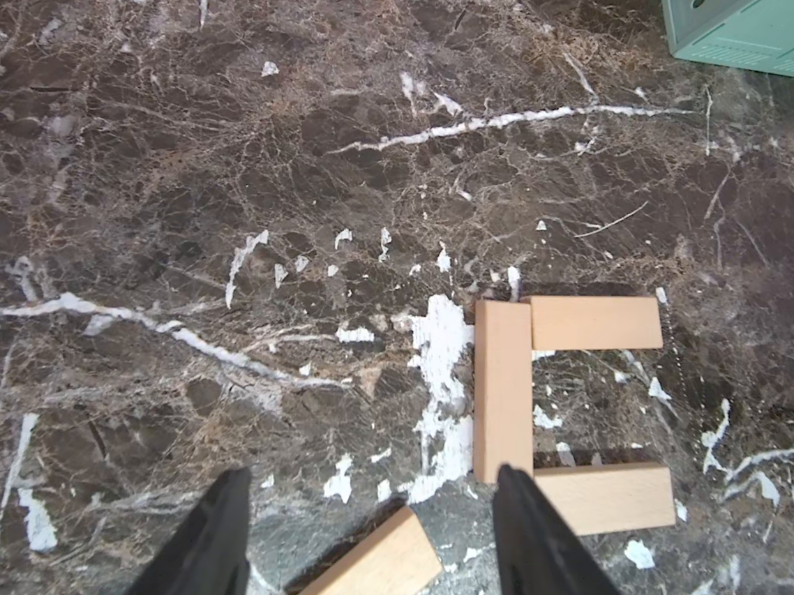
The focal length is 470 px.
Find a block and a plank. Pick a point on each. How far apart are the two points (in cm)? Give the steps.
Block: at (503, 351), depth ≈ 25.8 cm
Plank: at (619, 496), depth ≈ 25.8 cm
Difference across the image ≈ 9.9 cm
Depth difference = 25.8 - 25.8 = 0.0 cm
Total distance = √(difference across the image² + depth difference²) = √(9.9² + 0.0²) = 9.9 cm
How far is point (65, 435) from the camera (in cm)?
21.2
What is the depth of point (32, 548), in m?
0.201
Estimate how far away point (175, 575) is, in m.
0.064
